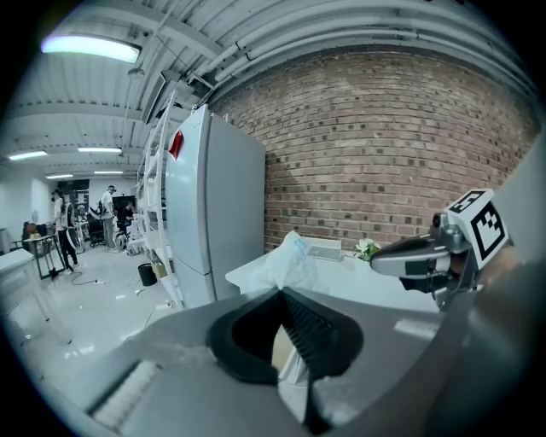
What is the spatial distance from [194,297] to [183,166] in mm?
773

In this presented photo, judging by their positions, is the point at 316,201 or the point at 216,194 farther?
the point at 316,201

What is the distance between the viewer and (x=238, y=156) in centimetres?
68.7

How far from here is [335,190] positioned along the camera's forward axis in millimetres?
756

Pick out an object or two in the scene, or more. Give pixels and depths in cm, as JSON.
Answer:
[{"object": "tissue", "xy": [291, 262], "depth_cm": 11.7}]

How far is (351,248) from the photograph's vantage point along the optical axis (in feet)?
2.423

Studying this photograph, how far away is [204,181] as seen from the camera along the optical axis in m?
0.527

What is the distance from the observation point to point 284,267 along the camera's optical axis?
0.373 ft

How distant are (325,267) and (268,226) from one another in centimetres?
59.8

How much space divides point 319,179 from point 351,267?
0.563 meters

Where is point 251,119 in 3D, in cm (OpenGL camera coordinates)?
(-23.2, 97.5, -102.3)

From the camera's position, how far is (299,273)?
0.382 feet

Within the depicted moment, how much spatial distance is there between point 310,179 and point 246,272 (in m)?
0.693

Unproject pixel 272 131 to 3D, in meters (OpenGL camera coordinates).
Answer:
(-0.025, 0.742, -0.926)

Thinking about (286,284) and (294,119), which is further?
(294,119)

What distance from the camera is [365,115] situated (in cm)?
57.6

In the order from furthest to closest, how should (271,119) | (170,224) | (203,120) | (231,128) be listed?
(271,119)
(170,224)
(231,128)
(203,120)

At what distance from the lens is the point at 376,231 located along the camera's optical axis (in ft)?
2.141
